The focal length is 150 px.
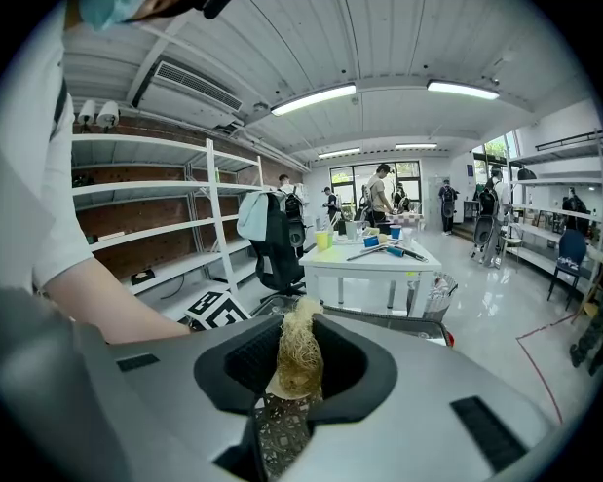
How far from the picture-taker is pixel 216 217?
61.81 inches

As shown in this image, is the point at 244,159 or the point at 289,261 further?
the point at 244,159

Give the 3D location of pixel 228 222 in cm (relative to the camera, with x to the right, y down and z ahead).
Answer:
(-129.7, -33.0, 243.2)

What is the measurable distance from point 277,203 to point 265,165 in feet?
9.853

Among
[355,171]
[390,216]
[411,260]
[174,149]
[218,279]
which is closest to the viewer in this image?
[411,260]

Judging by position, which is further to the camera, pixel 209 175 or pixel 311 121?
pixel 311 121

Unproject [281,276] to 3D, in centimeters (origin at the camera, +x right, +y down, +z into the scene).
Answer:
(-17.5, 30.1, 123.0)

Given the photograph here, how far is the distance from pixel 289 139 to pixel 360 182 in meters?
2.686

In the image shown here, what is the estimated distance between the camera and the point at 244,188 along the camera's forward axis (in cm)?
202.4

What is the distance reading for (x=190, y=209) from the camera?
1743 millimetres

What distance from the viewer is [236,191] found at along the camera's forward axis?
219.1 cm

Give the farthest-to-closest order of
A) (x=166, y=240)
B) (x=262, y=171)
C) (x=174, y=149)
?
(x=262, y=171) → (x=166, y=240) → (x=174, y=149)

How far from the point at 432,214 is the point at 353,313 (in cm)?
546.8

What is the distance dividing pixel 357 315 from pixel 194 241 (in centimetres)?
226.8

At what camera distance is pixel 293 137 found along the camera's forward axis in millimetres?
3356

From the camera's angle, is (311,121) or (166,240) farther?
(311,121)

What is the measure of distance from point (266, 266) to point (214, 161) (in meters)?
1.699

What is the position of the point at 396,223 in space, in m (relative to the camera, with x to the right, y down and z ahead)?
(1.552, -0.285, 2.143)

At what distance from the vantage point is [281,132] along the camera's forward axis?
118.66 inches

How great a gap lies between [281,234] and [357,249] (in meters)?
0.585

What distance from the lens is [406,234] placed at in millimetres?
703

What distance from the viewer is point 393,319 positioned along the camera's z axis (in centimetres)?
38.2

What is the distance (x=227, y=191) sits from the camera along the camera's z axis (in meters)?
2.056
